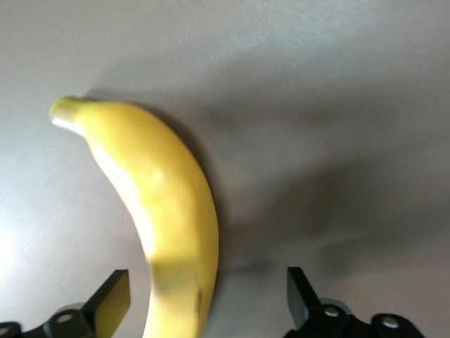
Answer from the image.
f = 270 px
### how far left-right is the yellow banana near 157,176 relative to the hand
In inches, please.
For the yellow banana near 157,176: 0.9 inches left.

